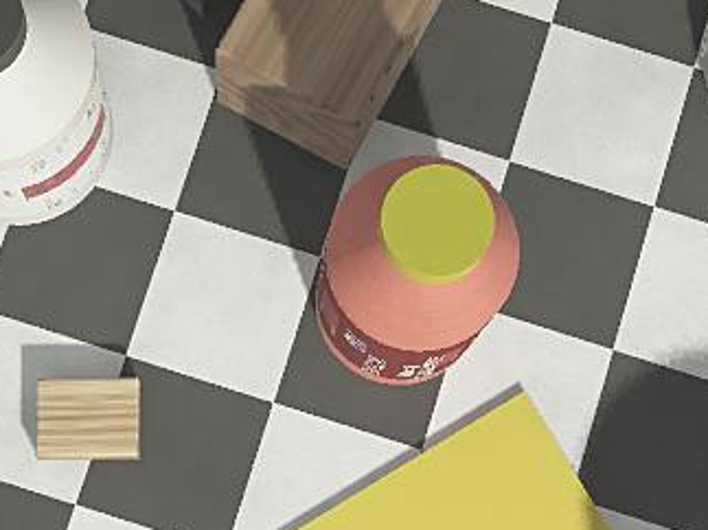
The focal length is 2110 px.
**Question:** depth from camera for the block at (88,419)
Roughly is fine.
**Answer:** Approximately 669 mm

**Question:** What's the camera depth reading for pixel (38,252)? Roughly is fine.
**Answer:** Approximately 692 mm

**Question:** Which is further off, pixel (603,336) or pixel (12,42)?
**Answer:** Pixel (603,336)

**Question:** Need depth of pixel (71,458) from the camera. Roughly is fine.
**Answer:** Approximately 677 mm

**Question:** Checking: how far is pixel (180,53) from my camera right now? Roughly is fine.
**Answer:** Approximately 706 mm

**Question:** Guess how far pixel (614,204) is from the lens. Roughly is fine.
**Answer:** Approximately 705 mm

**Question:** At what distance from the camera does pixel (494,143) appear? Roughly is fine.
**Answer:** Approximately 706 mm

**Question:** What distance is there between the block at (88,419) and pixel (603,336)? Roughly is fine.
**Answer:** Approximately 171 mm

